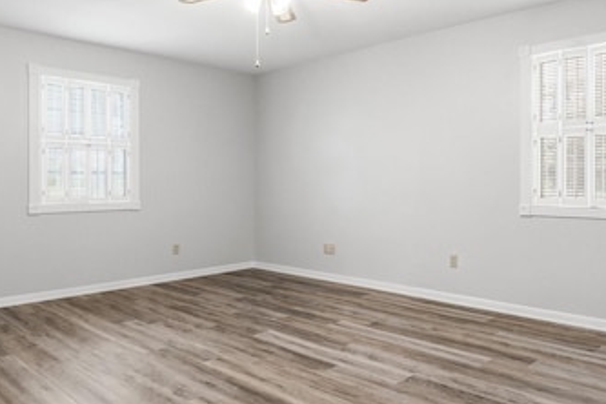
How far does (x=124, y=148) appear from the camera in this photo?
6.01m

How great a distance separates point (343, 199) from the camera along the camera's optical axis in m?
6.04

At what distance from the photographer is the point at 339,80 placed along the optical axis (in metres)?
6.01

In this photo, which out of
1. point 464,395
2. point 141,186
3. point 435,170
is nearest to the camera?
point 464,395

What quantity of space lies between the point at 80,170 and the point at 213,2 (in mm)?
2503

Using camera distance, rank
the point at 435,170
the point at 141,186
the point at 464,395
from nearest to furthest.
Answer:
the point at 464,395
the point at 435,170
the point at 141,186

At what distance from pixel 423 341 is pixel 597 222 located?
166cm

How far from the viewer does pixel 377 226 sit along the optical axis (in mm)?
5663

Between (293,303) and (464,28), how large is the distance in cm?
309

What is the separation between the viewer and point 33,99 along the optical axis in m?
5.28

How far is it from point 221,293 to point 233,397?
106 inches

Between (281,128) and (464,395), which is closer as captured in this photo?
(464,395)

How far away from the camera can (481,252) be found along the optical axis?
4.72 meters

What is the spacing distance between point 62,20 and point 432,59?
349 centimetres

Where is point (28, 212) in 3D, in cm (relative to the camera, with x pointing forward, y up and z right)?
(531, -8, -264)

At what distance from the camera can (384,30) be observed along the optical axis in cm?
501

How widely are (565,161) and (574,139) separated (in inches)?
7.5

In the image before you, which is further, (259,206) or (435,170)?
(259,206)

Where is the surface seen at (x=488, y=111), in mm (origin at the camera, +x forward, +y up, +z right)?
(4606, 826, 1696)

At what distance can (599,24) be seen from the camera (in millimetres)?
3865

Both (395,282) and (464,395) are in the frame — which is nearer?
(464,395)

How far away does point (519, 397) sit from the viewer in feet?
9.30

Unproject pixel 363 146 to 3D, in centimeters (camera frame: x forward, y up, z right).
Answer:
(578, 63, 69)
